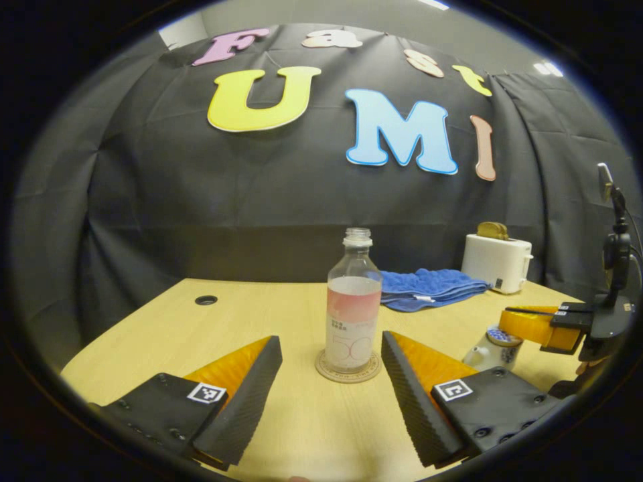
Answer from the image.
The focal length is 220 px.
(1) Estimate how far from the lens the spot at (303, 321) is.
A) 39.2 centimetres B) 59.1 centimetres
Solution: A
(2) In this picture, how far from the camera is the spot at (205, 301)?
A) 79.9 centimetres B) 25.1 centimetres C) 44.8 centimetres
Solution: C
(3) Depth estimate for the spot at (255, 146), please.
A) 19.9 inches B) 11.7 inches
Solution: A
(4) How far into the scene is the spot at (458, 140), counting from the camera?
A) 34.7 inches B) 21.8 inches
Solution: B
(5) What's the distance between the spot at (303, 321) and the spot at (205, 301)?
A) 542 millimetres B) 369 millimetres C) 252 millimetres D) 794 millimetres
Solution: C
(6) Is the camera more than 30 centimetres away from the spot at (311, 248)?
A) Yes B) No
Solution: A
